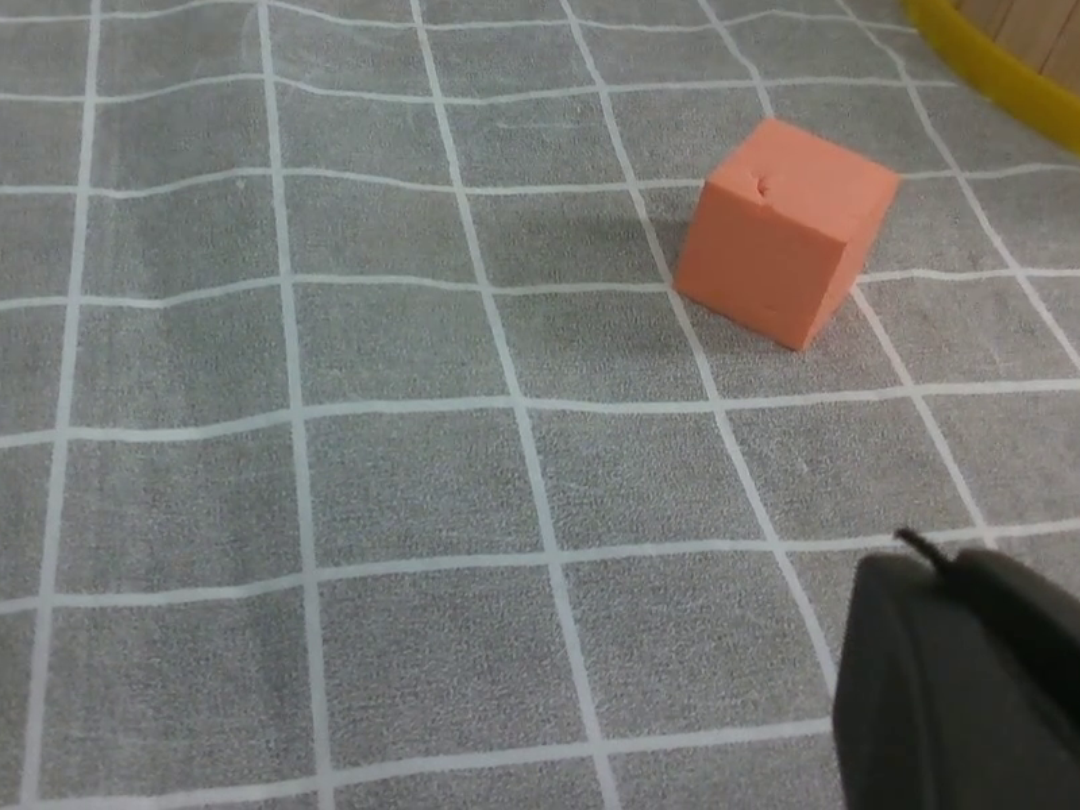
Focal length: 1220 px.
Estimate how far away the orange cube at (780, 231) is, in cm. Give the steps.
Physical size ≈ 4.9 cm
Opposite edges: (738, 322), (823, 140)
Size in pixels = √((823 - 738)² + (322 - 140)²) = 201 px
Distance from the camera = focal length · physical size / size in pixels = 1220 · 4.9 / 201 = 29.7 cm
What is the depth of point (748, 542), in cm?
25.2
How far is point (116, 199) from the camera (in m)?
0.30
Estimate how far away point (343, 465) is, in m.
0.25
